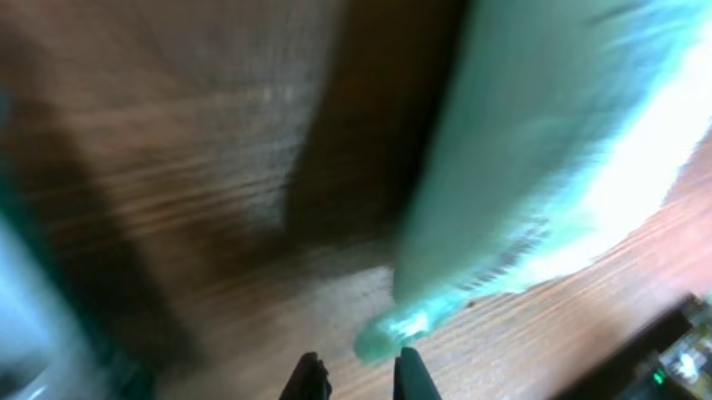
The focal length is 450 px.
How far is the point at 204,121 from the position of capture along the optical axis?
6.2cm

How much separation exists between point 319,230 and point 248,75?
1.36 inches

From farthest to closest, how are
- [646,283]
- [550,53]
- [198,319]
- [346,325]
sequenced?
[646,283], [346,325], [198,319], [550,53]

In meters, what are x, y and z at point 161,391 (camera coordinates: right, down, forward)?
(-0.038, 0.038, 0.088)

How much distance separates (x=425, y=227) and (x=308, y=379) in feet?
0.116

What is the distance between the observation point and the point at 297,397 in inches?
2.72

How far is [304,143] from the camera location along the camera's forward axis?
7.3cm

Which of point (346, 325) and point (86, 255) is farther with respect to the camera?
point (346, 325)

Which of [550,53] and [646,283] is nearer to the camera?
[550,53]

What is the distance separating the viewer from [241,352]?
0.311ft

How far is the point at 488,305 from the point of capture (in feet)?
0.517

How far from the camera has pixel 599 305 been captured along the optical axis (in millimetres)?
255

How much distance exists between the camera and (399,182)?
9.1cm

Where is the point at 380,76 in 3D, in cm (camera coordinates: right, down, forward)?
(0.4, -2.0, 7.3)

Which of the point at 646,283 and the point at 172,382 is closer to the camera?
the point at 172,382

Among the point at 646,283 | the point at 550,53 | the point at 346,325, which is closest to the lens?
the point at 550,53

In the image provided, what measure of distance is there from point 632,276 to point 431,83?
0.245 meters

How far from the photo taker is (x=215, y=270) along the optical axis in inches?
3.06

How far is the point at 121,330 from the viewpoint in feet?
0.242

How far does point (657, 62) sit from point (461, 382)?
0.545ft

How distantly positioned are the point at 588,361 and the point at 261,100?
37.5 centimetres

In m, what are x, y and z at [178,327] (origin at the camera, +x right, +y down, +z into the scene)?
(-0.032, 0.023, 0.081)
